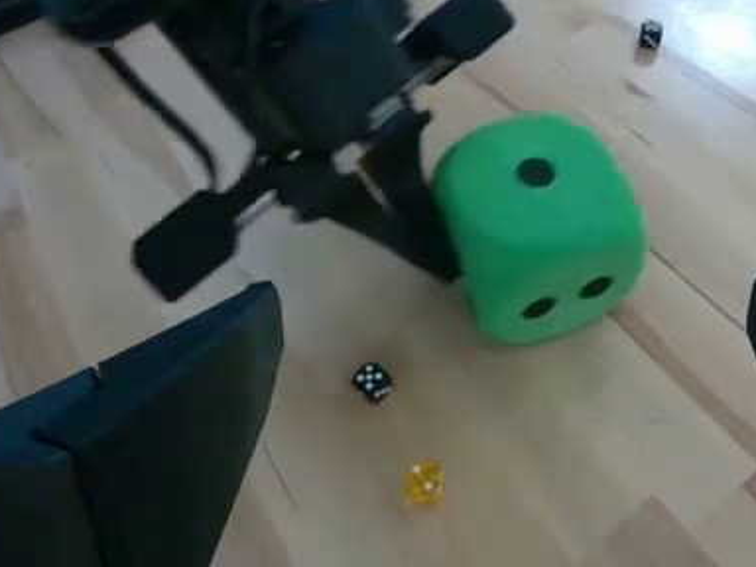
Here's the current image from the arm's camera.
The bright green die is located 0.162 m from the end effector's fingertips.
